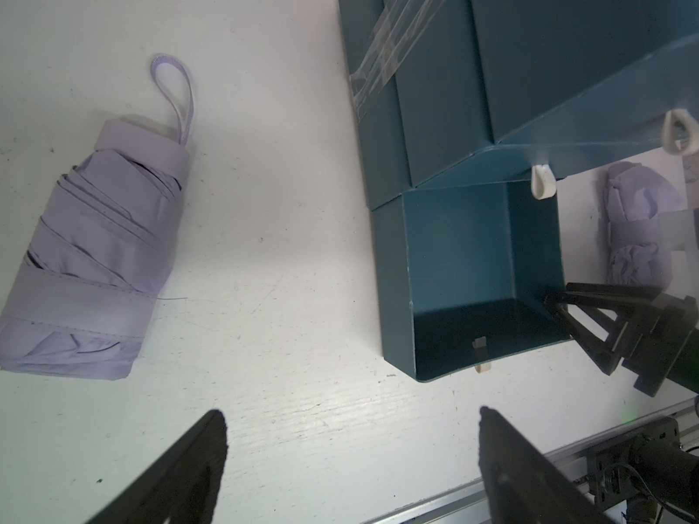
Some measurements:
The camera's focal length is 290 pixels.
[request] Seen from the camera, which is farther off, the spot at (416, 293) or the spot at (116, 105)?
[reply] the spot at (416, 293)
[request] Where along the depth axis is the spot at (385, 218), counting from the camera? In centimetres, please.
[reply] 26.7 cm
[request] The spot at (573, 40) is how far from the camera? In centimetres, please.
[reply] 10.8 cm
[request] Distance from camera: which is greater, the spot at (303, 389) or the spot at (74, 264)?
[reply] the spot at (303, 389)
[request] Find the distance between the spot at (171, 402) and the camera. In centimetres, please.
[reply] 22.9 cm
